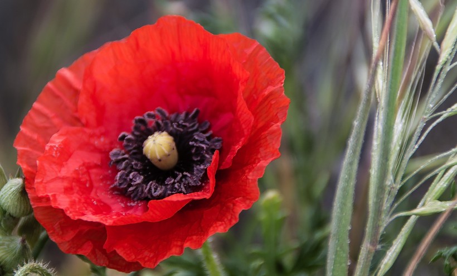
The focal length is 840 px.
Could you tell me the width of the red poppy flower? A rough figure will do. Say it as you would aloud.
sixty-two millimetres
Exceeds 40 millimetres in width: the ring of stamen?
no
